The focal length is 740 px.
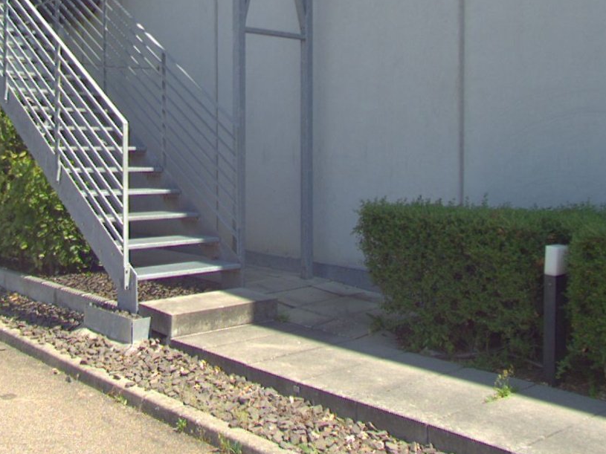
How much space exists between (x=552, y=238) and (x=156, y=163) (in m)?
3.40

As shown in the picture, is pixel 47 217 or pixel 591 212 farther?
pixel 47 217

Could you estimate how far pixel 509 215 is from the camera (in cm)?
464

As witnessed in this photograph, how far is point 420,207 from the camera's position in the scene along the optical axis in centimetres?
581

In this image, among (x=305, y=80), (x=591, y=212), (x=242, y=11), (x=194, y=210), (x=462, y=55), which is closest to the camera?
(x=591, y=212)

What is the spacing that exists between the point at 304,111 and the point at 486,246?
2899 mm

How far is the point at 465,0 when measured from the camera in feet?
19.0

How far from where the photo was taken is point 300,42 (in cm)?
692

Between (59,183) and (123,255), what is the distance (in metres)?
0.91

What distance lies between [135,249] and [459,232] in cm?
228

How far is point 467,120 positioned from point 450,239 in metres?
1.58

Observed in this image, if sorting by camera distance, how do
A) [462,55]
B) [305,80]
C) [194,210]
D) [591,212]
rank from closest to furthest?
1. [591,212]
2. [462,55]
3. [194,210]
4. [305,80]

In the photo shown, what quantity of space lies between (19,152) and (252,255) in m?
2.55

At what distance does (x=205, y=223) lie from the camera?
615 cm

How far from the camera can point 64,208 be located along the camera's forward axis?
261 inches

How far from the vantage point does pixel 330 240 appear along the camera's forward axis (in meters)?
6.87

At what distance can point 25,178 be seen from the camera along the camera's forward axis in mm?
6245

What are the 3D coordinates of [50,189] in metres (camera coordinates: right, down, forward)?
(-2.08, -0.29, 5.90)

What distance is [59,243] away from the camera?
21.5 ft

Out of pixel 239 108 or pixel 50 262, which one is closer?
pixel 50 262

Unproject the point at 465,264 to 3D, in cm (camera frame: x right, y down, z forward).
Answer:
(91, 20, 458)

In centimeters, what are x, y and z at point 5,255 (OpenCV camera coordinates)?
(-276, 28, 660)

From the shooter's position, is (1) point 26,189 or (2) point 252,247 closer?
(1) point 26,189
